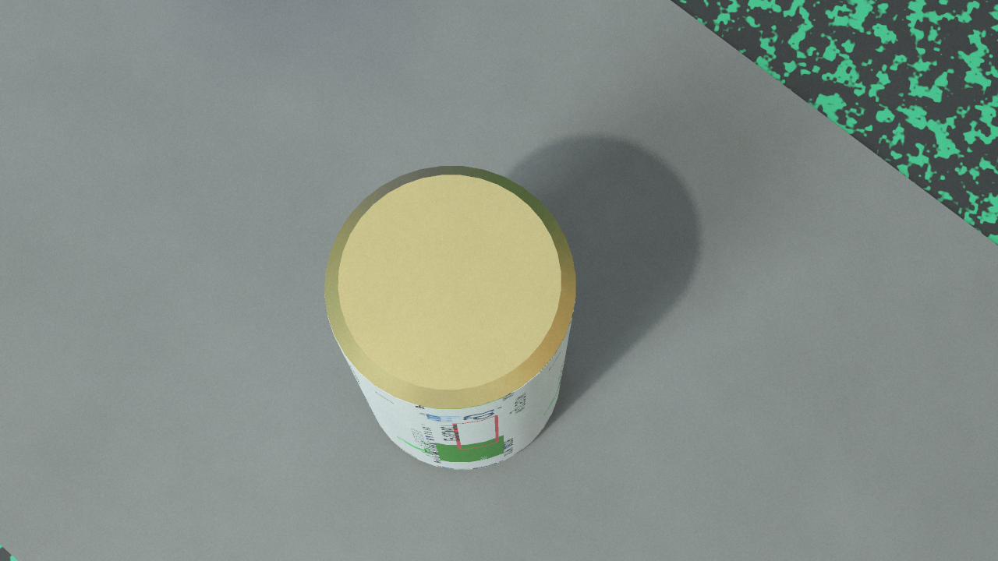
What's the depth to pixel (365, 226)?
37.9cm
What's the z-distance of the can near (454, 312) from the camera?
37.3cm
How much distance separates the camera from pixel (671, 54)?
52.4cm
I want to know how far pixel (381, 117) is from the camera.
51.8cm
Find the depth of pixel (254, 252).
50.5cm
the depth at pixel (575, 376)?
49.2cm
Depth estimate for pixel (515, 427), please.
42.8cm
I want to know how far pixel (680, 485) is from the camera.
48.2cm
